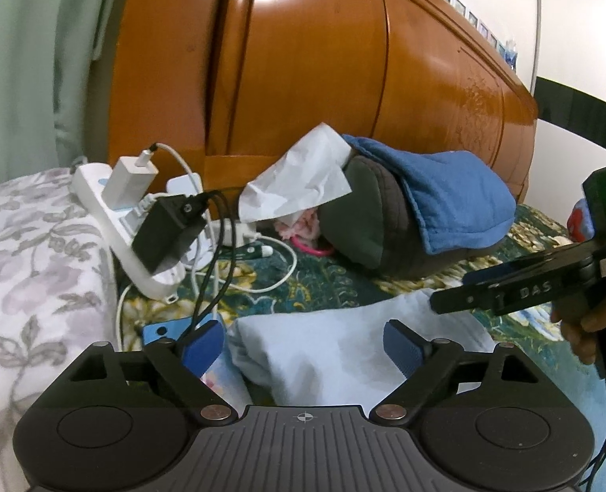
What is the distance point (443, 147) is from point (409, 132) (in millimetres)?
157

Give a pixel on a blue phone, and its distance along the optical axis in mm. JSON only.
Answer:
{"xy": [165, 331], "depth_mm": 228}

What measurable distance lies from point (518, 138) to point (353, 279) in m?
1.15

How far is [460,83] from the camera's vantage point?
1.987 feet

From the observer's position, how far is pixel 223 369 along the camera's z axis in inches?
8.25

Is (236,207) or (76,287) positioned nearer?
(76,287)

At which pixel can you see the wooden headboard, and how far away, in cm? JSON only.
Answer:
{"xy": [308, 86], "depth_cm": 39.9}

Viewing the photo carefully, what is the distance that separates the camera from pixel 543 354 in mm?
307

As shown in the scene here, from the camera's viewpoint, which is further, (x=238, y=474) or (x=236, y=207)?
(x=236, y=207)

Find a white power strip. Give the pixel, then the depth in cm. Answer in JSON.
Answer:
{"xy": [122, 240], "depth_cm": 25.3}

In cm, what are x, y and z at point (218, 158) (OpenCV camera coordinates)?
(-11.8, -12.3, 38.9)

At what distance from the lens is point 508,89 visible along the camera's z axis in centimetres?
81.6

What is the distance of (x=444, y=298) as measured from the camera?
21.9 cm

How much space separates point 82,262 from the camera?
7.32 inches

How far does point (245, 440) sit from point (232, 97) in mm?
392

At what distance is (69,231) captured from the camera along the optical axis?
8.68 inches

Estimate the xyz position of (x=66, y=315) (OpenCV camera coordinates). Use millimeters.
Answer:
(-146, 41, 136)

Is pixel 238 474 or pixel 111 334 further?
pixel 111 334

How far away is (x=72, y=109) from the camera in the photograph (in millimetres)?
344

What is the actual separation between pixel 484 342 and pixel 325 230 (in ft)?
0.90

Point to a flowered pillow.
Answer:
(35, 272)

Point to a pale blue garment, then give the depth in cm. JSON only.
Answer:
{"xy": [340, 354], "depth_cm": 22.4}
